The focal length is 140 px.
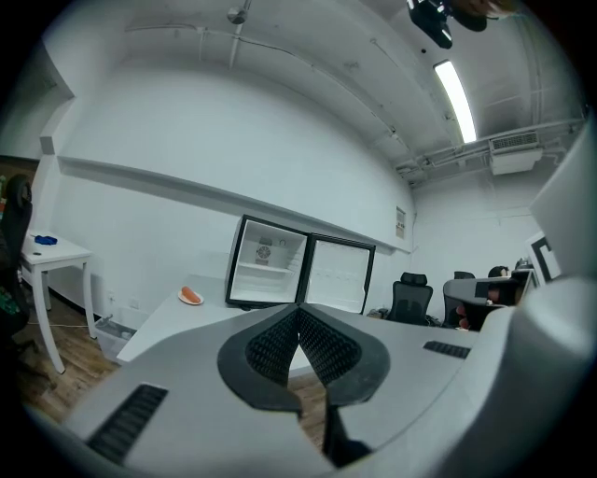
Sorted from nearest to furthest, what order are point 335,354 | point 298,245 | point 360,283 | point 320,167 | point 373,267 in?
point 335,354 < point 360,283 < point 298,245 < point 320,167 < point 373,267

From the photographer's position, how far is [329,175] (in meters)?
1.488

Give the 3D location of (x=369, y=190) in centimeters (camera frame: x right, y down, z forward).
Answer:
(104.4, -66.5, 184.2)

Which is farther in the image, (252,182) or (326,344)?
(252,182)

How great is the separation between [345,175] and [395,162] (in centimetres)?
160.8

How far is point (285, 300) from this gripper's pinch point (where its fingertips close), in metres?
0.763

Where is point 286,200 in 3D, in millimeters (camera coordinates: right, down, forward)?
(-93, -333, 1245)

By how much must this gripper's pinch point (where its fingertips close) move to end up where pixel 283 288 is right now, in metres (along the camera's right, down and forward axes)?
(-0.106, 0.309, 0.836)

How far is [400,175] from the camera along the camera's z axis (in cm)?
244.6

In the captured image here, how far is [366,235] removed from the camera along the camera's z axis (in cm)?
176.4

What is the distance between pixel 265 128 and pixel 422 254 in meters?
3.440

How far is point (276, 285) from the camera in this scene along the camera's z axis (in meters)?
0.974

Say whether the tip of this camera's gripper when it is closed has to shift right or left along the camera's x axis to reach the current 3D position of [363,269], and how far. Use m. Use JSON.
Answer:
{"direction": "right", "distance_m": 0.385}

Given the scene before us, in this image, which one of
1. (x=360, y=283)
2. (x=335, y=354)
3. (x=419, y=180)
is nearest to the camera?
(x=335, y=354)

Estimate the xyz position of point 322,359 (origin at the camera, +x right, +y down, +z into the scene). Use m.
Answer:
(0.017, 0.082, 0.076)

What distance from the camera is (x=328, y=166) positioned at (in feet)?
4.876

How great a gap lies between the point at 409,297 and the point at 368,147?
228.1 cm

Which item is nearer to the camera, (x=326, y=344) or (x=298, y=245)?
(x=326, y=344)

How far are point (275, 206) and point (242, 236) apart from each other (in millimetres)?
619

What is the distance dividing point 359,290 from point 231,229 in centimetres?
108.4

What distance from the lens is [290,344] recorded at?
0.296ft

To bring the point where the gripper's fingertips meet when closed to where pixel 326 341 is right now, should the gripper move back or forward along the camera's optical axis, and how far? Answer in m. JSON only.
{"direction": "back", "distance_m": 0.036}

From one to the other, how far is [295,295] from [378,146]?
2.656 meters

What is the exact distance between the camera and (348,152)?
1663 millimetres

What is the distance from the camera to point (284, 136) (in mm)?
1239

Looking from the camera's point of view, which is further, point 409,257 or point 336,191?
point 409,257

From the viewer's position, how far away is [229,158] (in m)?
1.011
